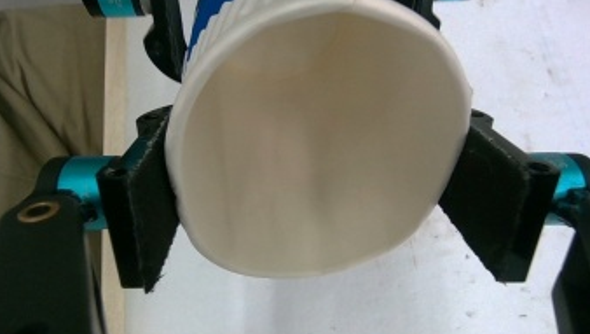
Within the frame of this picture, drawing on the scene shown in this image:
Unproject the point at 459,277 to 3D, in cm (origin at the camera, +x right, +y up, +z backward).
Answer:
(9.7, -6.5, -23.1)

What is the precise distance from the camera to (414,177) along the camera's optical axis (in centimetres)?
10.1

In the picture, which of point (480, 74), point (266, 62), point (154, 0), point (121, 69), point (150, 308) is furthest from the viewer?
point (480, 74)

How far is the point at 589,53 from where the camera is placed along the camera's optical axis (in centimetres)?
28.6

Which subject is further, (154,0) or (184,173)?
(154,0)

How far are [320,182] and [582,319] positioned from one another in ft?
0.233

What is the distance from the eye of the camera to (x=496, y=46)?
0.906ft

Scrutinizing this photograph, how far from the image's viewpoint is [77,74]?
32.4 cm

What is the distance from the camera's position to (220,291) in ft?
0.693

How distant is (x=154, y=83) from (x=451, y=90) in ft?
0.651

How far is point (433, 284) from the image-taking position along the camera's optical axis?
0.748 ft

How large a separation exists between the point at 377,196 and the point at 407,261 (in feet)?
0.443

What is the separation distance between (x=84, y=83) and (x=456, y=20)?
0.310 m

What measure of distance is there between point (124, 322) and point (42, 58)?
0.822ft

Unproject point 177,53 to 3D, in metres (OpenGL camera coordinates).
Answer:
(-0.036, 0.035, -0.114)

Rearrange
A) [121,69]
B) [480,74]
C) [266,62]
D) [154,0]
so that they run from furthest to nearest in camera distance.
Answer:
[480,74] > [121,69] > [266,62] > [154,0]

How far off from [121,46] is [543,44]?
0.300 meters

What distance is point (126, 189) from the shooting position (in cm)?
6.9

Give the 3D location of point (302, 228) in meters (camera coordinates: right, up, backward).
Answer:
(0.002, -0.018, -0.113)

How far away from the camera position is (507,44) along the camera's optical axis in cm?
27.8

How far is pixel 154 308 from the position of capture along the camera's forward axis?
0.671 ft

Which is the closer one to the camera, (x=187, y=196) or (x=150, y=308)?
(x=187, y=196)

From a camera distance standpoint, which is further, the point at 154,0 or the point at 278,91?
the point at 278,91
